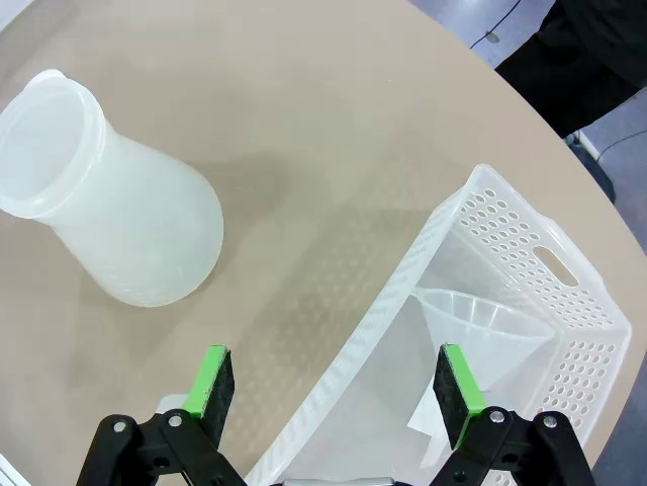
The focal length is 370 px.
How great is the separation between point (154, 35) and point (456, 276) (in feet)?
1.082

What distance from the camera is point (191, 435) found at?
83 mm

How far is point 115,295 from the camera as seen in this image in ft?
0.715

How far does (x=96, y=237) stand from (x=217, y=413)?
0.082m

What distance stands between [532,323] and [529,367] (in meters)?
0.040

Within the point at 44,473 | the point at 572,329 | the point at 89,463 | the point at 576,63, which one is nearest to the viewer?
the point at 89,463

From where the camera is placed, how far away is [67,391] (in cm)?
21.9

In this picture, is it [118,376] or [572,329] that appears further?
[572,329]

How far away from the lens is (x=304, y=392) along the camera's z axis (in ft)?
0.822

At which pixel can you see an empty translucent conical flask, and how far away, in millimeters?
(114, 217), 124 millimeters

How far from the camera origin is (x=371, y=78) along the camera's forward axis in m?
0.288

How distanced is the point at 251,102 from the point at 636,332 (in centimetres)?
47.9

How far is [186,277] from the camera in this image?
0.728ft

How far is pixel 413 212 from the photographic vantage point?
11.02 inches

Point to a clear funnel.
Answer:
(482, 322)

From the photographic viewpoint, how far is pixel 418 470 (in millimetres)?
257

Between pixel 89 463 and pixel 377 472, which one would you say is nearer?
pixel 89 463

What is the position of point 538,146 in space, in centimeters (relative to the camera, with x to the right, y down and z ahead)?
(21.0, -10.2, 31.3)

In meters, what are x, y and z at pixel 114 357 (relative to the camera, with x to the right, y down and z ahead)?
(-0.154, 0.079, 0.230)
